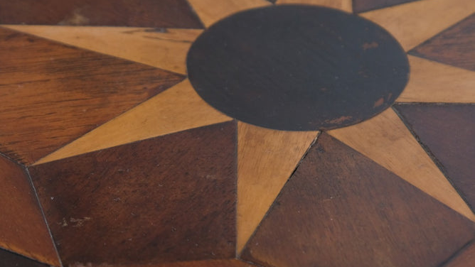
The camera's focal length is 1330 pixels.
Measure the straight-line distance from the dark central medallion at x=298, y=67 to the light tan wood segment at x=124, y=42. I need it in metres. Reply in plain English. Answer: The real-world distance between the dark central medallion at x=298, y=67 and the light tan wood segment at x=124, y=42 is approximately 0.067 meters.
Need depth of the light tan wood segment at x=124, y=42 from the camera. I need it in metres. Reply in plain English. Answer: The camera sees the light tan wood segment at x=124, y=42 at a depth of 0.507 meters.
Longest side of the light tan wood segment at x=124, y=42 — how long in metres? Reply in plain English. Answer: The longest side of the light tan wood segment at x=124, y=42 is approximately 0.070 meters.
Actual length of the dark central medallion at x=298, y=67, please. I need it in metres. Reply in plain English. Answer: The longest side of the dark central medallion at x=298, y=67 is approximately 0.081 meters.
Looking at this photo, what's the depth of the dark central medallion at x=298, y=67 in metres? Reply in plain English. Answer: From the look of it, the dark central medallion at x=298, y=67 is 0.485 meters from the camera.
